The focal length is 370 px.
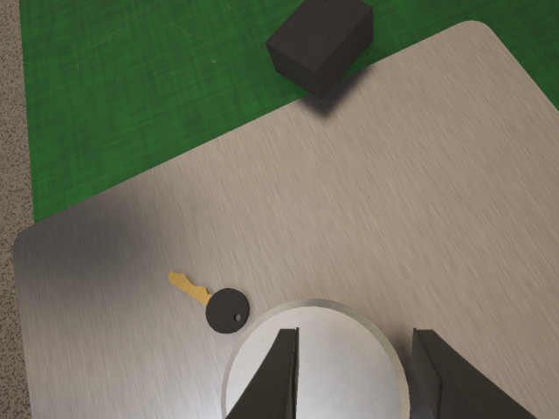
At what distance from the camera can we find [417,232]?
20.5 cm

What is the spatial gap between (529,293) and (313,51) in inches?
7.18

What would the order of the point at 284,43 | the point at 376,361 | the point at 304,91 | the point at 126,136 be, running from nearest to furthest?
1. the point at 376,361
2. the point at 284,43
3. the point at 304,91
4. the point at 126,136

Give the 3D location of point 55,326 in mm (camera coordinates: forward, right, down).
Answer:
(242, -138, 72)

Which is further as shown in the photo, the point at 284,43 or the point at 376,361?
the point at 284,43

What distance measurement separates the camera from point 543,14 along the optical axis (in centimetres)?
22.9

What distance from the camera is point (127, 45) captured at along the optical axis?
0.31 metres

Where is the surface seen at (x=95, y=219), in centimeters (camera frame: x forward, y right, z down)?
(26.0, -12.2, 0.7)

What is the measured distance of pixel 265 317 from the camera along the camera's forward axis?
0.18 metres

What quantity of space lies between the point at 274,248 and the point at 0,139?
5.477 ft

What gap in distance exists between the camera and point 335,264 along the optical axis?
211mm

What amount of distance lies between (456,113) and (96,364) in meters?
0.26

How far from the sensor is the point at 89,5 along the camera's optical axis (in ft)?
1.09

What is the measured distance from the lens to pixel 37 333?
24.4cm

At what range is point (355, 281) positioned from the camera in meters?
0.20

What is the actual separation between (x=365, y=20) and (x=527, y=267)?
17.3cm
